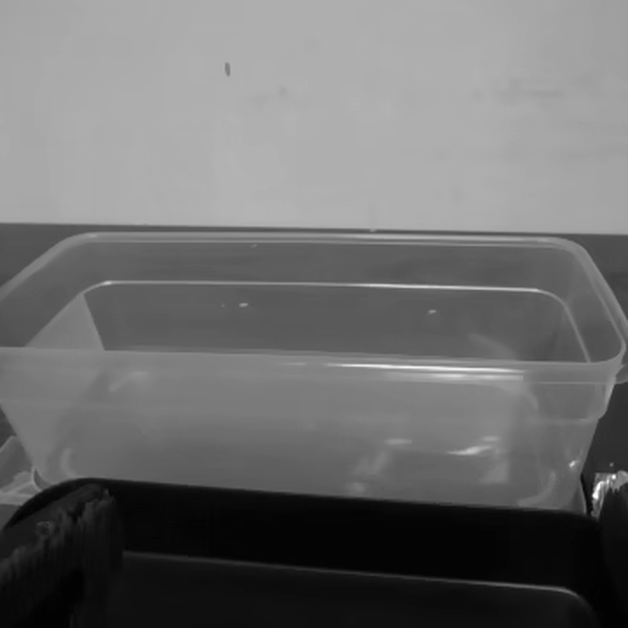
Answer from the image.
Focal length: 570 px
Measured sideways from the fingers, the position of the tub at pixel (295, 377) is 27mm left.
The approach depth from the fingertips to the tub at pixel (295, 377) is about 134mm.
